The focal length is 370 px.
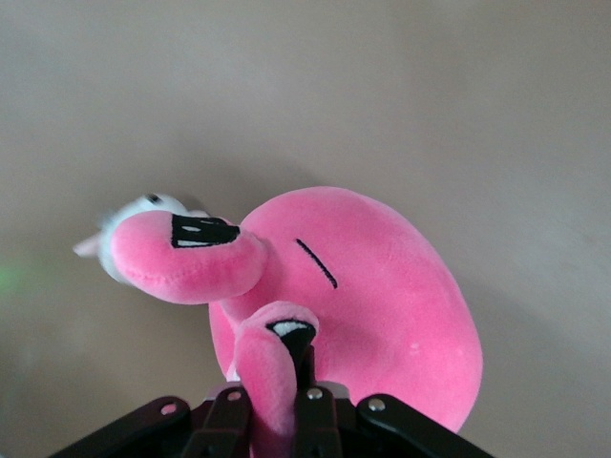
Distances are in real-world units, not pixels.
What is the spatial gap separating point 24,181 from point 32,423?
460 millimetres

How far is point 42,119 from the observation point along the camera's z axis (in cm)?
66.8

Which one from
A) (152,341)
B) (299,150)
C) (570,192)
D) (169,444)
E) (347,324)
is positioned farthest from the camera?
(152,341)

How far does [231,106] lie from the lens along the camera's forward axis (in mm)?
543

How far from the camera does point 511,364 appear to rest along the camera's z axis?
1.428ft

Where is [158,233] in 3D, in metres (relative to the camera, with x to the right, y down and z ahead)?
(-0.060, 0.001, 0.148)

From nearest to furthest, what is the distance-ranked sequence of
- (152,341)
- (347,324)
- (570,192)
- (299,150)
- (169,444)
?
1. (169,444)
2. (347,324)
3. (570,192)
4. (299,150)
5. (152,341)

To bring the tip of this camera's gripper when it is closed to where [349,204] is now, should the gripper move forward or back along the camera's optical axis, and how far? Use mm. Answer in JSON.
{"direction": "forward", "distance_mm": 29}

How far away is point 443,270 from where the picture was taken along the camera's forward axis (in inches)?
7.15

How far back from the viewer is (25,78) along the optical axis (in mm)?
681

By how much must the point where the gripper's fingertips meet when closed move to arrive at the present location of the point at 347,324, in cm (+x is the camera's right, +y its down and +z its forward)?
(2.9, -1.6, 0.6)

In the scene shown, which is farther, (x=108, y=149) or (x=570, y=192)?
(x=108, y=149)

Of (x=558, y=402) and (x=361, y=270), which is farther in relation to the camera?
(x=558, y=402)

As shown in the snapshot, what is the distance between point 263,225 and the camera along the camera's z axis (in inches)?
7.54

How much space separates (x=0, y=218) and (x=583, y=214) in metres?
0.955

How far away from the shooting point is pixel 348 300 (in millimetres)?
171

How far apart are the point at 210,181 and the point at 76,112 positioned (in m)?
0.302

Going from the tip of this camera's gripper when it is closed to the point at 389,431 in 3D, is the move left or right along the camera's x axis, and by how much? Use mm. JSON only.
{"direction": "right", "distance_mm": 33}

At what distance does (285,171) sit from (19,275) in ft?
1.890

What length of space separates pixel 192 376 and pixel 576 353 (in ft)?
1.711

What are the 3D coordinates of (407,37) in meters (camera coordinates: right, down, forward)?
(0.125, -0.242, 0.460)

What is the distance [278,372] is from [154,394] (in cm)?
58.9

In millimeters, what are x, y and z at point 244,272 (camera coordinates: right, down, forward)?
(-28, 19, 164)

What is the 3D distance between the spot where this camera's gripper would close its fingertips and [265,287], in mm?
36

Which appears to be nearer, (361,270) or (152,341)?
(361,270)

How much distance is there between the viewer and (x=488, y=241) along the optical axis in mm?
440

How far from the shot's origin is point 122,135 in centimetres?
61.0
